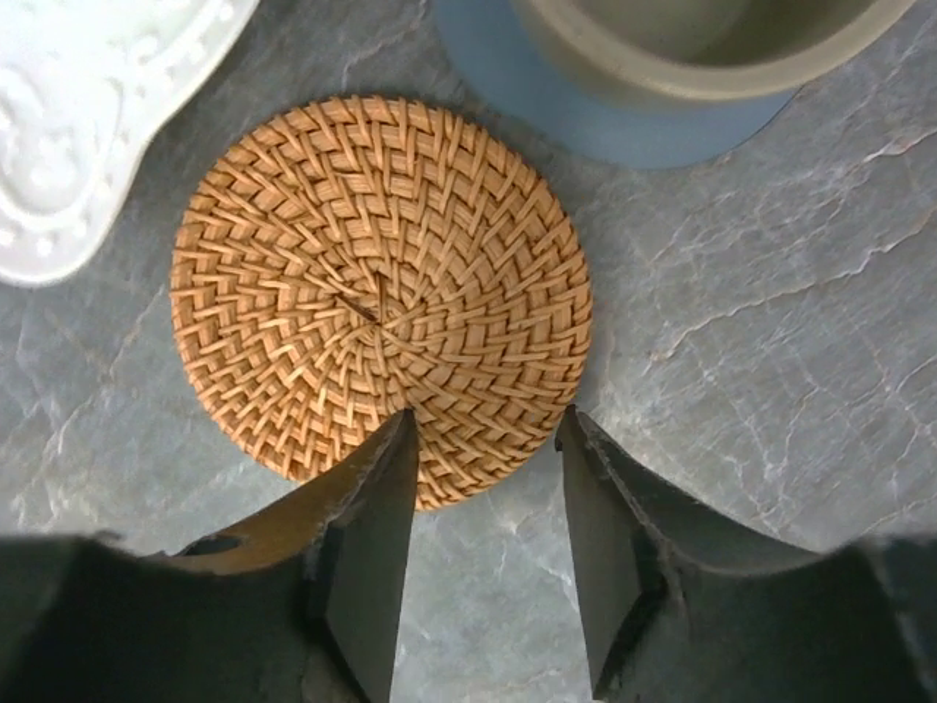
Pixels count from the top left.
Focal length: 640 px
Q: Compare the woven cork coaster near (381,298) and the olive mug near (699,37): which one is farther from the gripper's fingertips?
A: the olive mug
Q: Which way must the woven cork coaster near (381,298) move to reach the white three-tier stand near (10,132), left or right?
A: left
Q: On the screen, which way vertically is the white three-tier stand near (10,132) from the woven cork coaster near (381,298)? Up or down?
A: up
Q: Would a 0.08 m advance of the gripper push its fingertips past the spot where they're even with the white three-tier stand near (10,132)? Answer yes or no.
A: yes
